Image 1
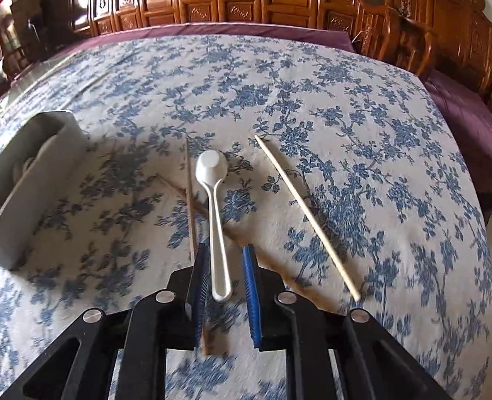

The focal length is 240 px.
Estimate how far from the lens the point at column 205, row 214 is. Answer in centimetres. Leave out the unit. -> 20.7
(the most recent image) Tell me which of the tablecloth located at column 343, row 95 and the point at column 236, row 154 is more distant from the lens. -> tablecloth located at column 343, row 95
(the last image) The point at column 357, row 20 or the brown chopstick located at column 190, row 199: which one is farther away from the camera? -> point at column 357, row 20
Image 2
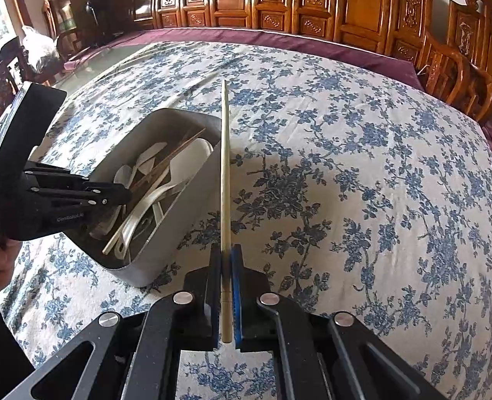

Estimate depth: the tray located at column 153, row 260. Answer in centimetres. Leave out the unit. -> 19.7
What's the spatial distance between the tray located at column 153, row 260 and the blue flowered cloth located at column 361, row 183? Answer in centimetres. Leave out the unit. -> 25.6
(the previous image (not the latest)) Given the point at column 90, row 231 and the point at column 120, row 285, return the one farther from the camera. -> point at column 90, row 231
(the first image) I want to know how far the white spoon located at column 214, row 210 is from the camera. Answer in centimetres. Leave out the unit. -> 20.0
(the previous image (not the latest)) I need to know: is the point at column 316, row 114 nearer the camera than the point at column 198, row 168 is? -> no
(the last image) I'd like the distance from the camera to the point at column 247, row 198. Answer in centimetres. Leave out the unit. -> 27.1
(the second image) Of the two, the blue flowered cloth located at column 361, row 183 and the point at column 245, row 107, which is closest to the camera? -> blue flowered cloth located at column 361, row 183
